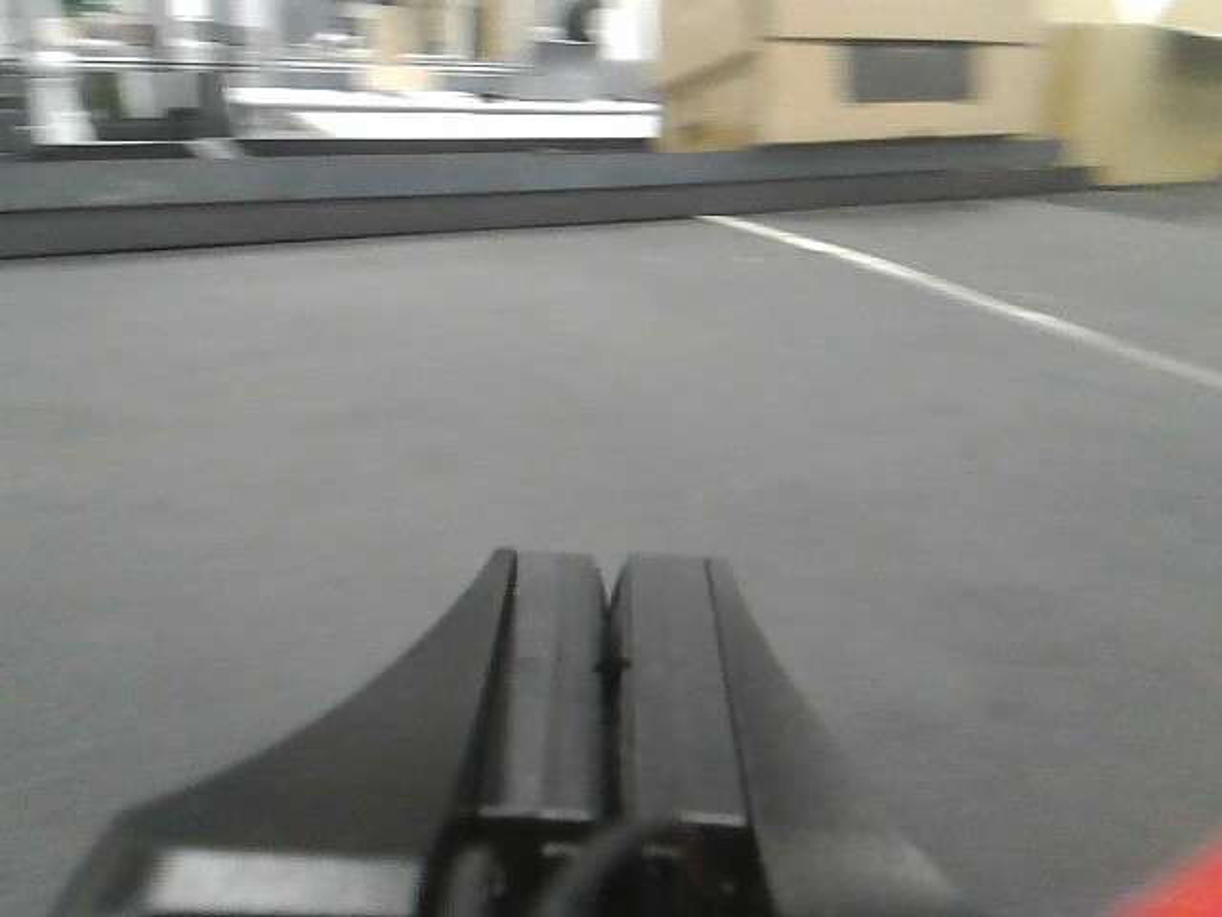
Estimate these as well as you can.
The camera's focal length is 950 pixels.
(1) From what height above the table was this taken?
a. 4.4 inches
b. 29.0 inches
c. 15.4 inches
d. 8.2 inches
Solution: d.
